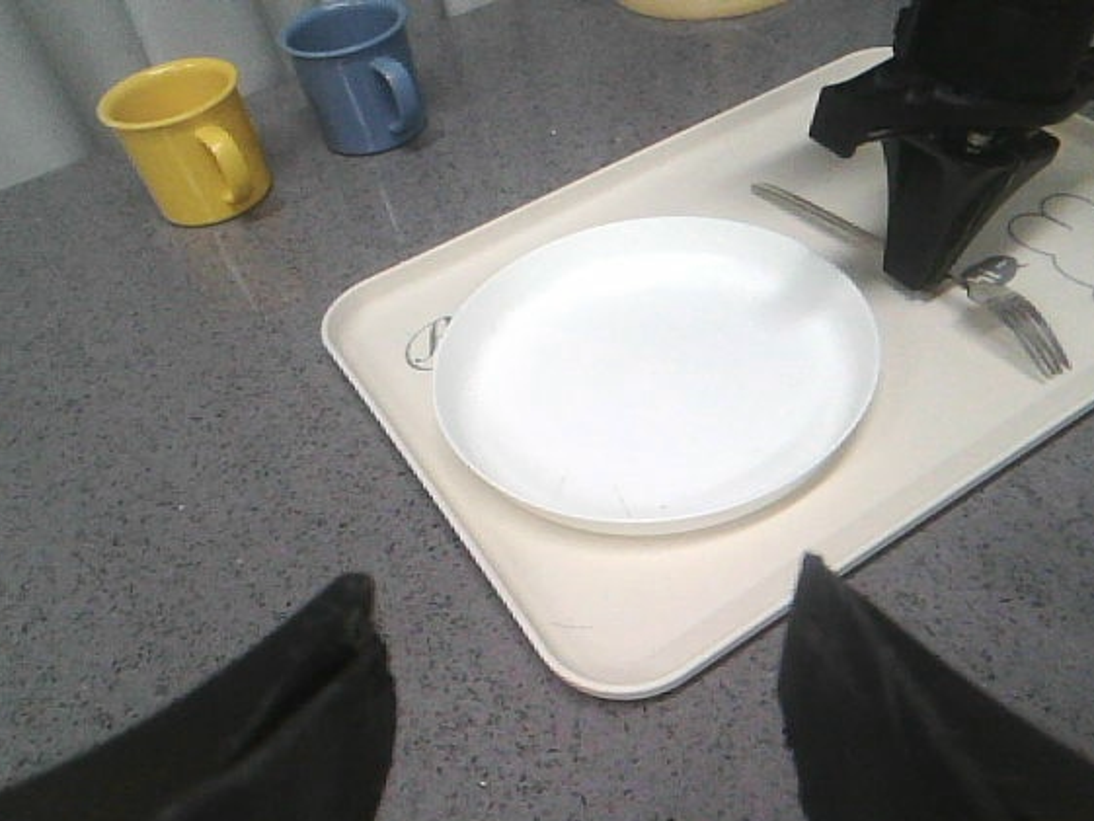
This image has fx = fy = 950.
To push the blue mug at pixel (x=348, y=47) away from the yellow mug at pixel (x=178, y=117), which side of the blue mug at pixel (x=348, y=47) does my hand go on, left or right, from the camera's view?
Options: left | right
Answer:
left
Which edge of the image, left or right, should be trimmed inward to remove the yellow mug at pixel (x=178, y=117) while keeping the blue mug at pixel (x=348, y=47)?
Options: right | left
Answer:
left
